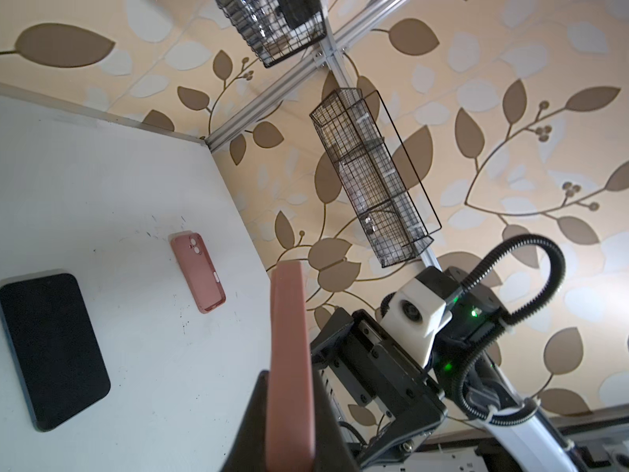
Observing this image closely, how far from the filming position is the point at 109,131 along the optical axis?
44.7cm

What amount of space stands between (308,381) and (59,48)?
535 millimetres

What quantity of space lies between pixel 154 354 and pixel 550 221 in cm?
82.7

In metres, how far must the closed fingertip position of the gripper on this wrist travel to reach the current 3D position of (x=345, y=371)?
0.21

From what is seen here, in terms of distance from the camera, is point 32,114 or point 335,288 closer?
point 32,114

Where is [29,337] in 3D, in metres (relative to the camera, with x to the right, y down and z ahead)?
(-0.297, 0.099, 0.244)

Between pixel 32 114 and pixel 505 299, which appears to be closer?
pixel 32 114

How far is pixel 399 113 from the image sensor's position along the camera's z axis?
2.212 feet

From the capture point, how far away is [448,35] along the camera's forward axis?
0.63 metres

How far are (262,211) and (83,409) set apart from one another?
1.971 ft

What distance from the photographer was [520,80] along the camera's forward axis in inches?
24.31

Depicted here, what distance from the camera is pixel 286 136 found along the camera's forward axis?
2.483 feet

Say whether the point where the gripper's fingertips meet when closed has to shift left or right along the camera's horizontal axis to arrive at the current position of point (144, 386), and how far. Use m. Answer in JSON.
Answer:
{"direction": "left", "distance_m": 0.221}

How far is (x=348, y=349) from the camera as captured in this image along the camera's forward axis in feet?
0.93

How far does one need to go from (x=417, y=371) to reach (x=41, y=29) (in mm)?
582

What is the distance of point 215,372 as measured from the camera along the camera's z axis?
1.471ft

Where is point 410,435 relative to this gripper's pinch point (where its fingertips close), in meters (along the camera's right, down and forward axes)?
(0.081, 0.089, 0.111)

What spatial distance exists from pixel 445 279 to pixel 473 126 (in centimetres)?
56.2

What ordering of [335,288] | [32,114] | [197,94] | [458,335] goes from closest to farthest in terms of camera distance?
[458,335] < [32,114] < [197,94] < [335,288]

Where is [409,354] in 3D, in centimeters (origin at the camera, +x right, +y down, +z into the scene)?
(8.9, 10.6, 25.9)

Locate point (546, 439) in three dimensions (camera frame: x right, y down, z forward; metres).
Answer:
(0.275, 0.227, 0.342)

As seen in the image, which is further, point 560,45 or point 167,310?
point 560,45

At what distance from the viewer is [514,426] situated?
1.064 ft

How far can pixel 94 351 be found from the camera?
0.955ft

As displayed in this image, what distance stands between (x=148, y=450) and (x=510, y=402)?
1.418 ft

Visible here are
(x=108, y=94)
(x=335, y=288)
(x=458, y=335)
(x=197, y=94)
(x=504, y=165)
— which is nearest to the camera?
(x=458, y=335)

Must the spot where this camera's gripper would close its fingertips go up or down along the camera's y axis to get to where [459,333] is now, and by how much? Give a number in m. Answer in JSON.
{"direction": "down", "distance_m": 0.044}
